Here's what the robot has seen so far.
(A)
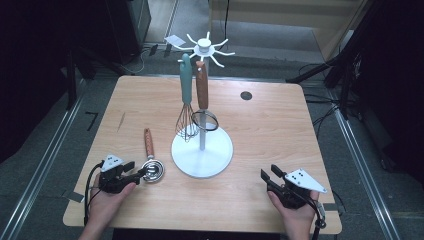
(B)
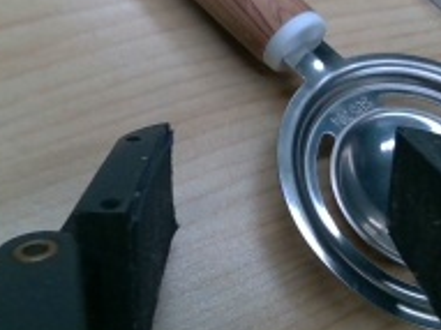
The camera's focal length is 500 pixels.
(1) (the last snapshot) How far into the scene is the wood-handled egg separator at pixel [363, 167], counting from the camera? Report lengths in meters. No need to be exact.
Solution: About 0.12 m
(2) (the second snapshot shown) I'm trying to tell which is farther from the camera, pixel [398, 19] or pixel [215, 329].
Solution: Pixel [398, 19]
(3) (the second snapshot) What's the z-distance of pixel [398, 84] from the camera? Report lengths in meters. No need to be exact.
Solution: About 0.13 m
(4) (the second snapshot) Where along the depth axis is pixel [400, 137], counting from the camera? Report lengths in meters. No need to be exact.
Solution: About 0.09 m
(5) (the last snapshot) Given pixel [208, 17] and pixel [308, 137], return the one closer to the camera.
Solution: Pixel [308, 137]
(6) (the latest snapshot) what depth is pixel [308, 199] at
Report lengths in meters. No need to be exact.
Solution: About 0.11 m
